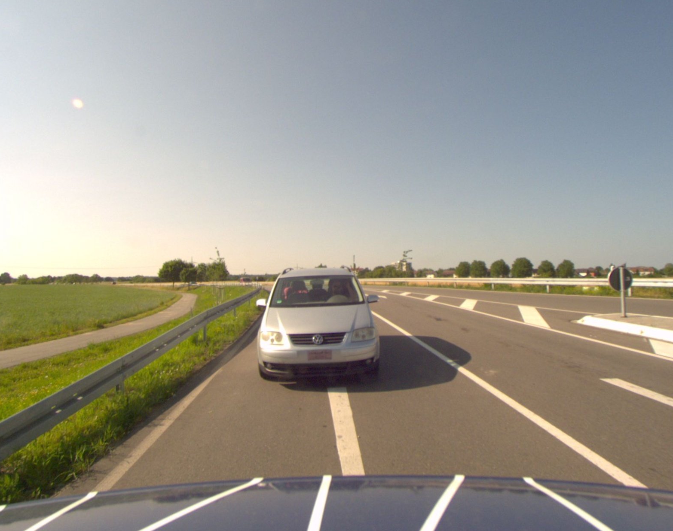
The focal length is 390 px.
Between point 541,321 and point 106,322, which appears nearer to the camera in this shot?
point 541,321

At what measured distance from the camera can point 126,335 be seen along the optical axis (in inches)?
757

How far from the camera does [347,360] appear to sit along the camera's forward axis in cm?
504

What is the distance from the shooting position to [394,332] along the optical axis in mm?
10288

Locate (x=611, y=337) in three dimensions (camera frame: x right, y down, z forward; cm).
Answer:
(599, 158, 861)

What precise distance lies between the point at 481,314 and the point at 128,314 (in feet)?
94.0

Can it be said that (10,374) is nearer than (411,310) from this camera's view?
Yes

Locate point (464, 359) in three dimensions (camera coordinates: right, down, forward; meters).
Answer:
(2.32, 1.71, 7.05)

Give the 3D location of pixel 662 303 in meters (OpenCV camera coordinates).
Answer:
(12.16, 1.42, 14.85)

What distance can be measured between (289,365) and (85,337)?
18743 millimetres

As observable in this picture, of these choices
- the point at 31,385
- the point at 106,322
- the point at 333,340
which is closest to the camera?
the point at 333,340

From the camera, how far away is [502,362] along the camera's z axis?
672 cm

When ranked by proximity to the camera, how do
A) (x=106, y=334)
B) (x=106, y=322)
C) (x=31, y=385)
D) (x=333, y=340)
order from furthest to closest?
(x=106, y=322), (x=106, y=334), (x=31, y=385), (x=333, y=340)

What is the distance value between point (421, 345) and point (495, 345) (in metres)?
1.50

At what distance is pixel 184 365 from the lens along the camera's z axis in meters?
7.07

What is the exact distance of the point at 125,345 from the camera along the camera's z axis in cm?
1483

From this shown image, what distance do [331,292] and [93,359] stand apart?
10139mm

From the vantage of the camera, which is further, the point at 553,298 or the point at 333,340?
the point at 553,298

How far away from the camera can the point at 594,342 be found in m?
8.22

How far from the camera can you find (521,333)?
31.1 feet

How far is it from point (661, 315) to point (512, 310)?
4.03 metres

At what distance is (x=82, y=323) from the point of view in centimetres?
2333

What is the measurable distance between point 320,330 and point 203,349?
4.01m
